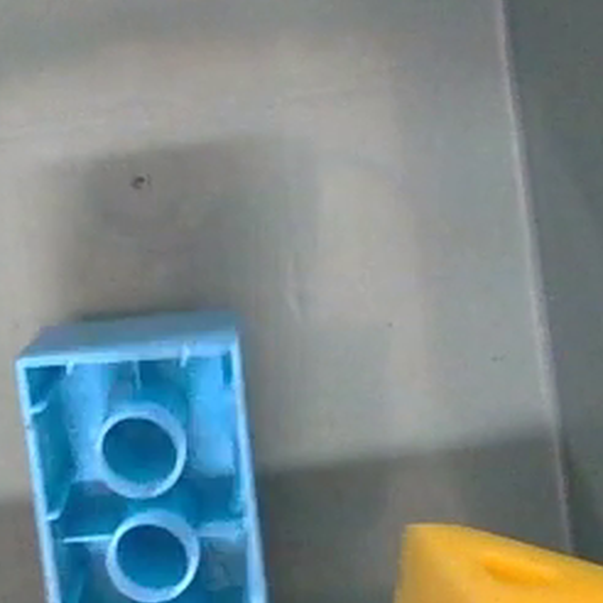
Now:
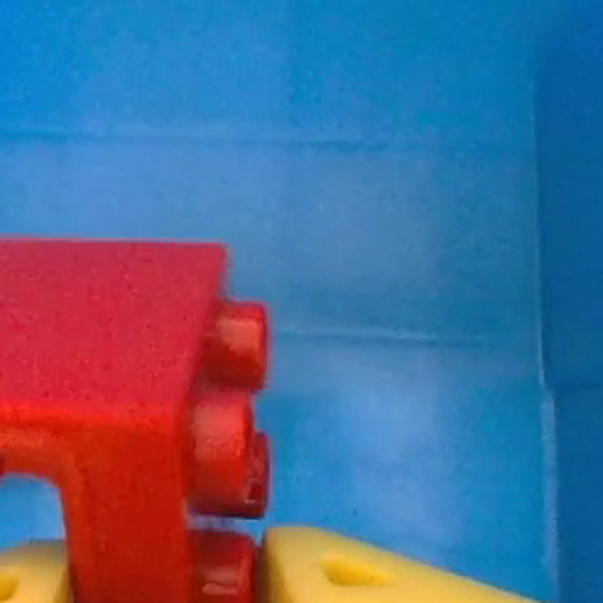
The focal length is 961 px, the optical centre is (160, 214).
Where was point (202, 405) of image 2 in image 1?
moved
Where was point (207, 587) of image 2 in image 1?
moved
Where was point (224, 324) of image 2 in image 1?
moved
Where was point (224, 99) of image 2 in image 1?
out of view
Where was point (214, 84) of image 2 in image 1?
out of view
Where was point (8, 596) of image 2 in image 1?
on the gripper
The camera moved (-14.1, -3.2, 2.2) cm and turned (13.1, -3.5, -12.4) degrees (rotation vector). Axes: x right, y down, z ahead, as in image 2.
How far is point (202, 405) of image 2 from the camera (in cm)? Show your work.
In image 1: it moved, so can't triangulate
Depth: about 7.6 cm
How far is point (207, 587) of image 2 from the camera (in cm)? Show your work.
In image 1: it moved, so can't triangulate
Depth: about 7.9 cm
